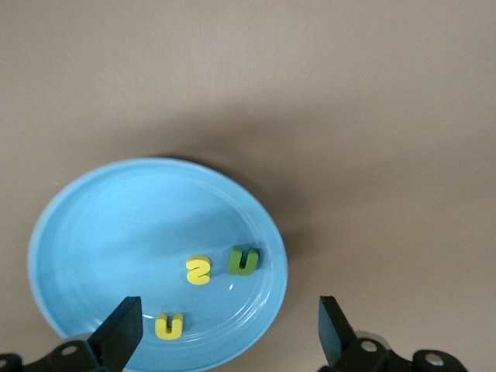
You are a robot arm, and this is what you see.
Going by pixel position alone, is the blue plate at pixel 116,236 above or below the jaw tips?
above
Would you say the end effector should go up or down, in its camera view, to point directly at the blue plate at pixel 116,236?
up
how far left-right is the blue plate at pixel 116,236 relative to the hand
3.9 inches to the left
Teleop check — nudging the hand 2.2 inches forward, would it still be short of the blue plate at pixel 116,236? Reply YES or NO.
YES
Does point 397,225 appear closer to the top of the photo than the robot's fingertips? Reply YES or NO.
YES
